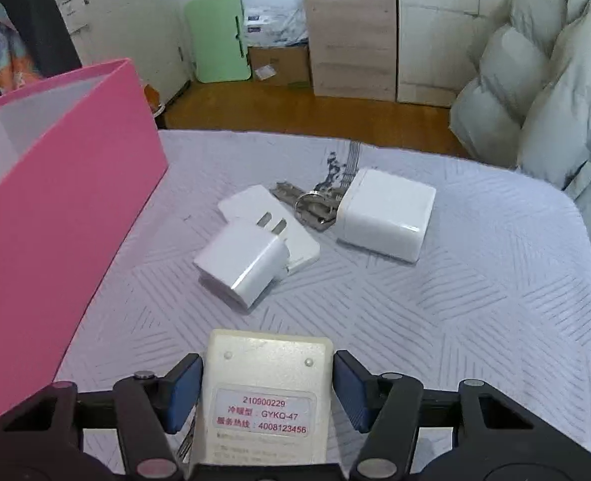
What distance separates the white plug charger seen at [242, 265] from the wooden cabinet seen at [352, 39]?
Best guess: 184.3cm.
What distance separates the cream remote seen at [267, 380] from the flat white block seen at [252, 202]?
Best guess: 17.0cm.
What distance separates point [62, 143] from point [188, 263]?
Best guess: 11.3cm.
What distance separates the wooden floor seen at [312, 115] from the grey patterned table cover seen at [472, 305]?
Best guess: 177.2cm.
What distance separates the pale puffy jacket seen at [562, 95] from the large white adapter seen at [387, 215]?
Best guess: 53.4cm.
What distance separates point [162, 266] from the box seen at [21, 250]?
Best guess: 9.5cm.
